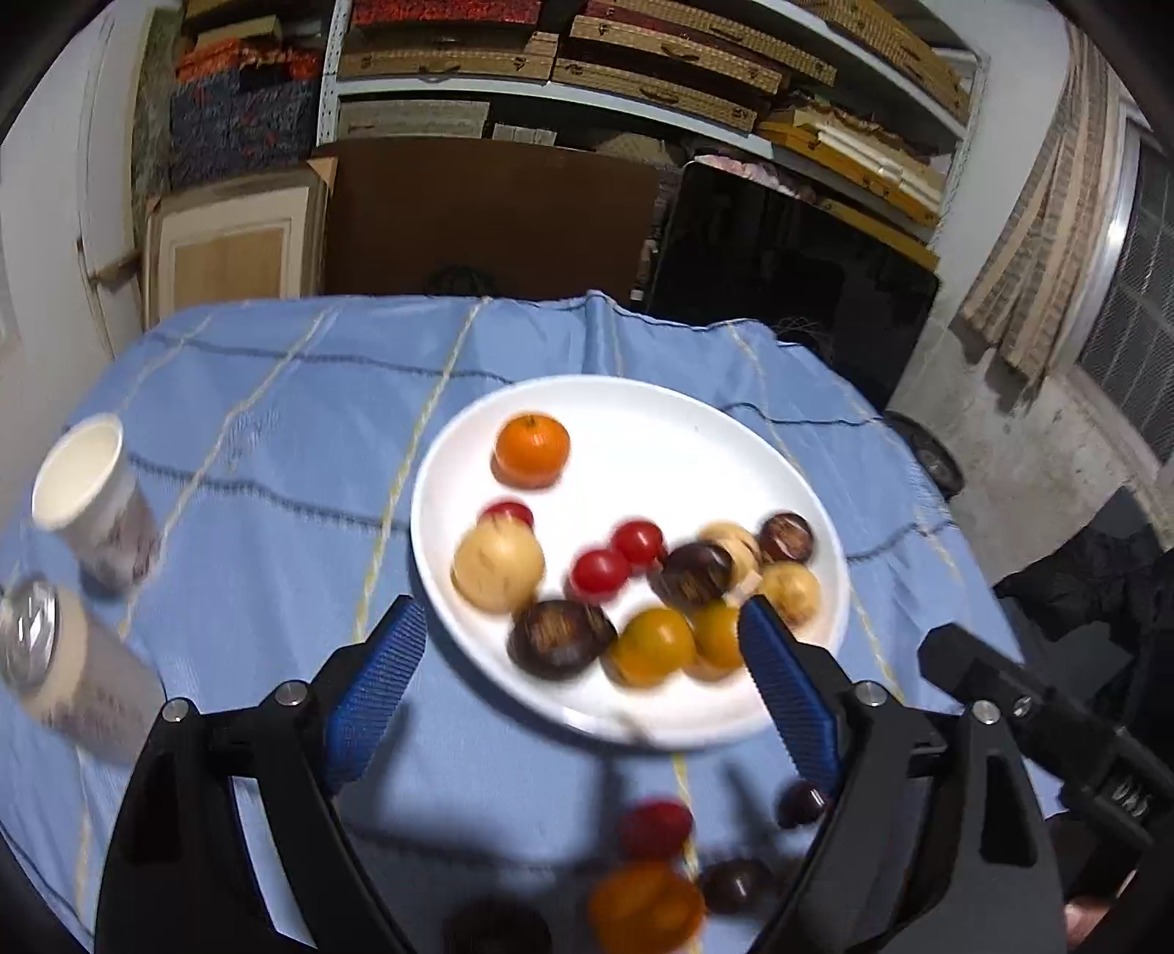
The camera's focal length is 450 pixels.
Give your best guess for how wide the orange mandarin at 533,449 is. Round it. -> 4cm.
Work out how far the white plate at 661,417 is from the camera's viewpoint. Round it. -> 33cm.
